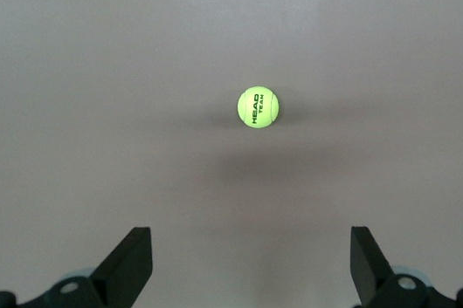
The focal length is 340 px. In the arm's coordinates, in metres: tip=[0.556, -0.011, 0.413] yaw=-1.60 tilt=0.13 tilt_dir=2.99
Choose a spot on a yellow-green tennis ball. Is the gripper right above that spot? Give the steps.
Yellow-green tennis ball: pixel (258, 104)
Where the gripper would land: (270, 93)
Error right in the image ≈ -0.019 m
Error up in the image ≈ -0.014 m
Image right, in the arm's axes = (cos(yaw), sin(yaw)) = (cos(-1.60), sin(-1.60)) = (-0.029, -1.000)
Image up, in the arm's axes = (-sin(yaw), cos(yaw)) = (1.000, -0.029)
Move = error right × image right + error up × image up = -0.019 × (-0.029, -1.000) + (-0.014) × (1.000, -0.029) = (-0.013, 0.019) m
Target = tip + move = (0.556, -0.011) + (-0.013, 0.019) = (0.543, 0.008) m
Distance to move = √((-0.013)² + 0.019²) = 0.023 m
Lined up (within 0.02 m)? 0.023 ≥ 0.02, so no
